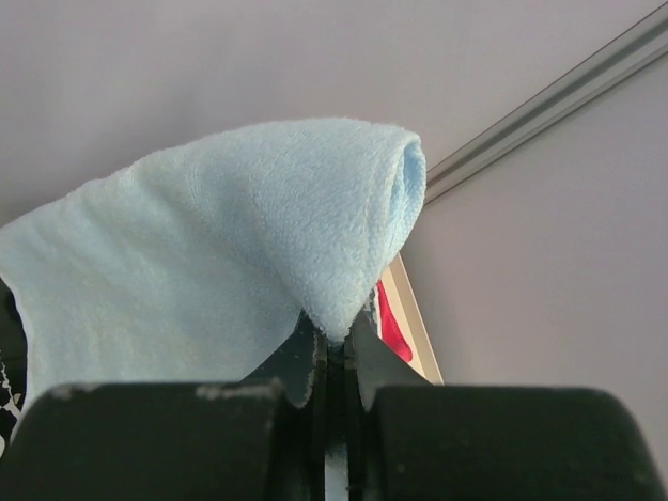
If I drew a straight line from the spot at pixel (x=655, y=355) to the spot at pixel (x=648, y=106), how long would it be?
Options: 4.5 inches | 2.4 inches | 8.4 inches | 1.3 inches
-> 8.4 inches
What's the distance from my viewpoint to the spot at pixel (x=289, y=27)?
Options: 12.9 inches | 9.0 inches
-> 9.0 inches
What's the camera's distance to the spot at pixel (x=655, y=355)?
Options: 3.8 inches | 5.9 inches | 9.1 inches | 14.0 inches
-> 14.0 inches
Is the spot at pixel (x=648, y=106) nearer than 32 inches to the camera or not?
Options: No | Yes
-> Yes
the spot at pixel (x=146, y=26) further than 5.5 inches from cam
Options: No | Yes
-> Yes
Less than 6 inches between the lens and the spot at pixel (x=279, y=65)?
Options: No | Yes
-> No
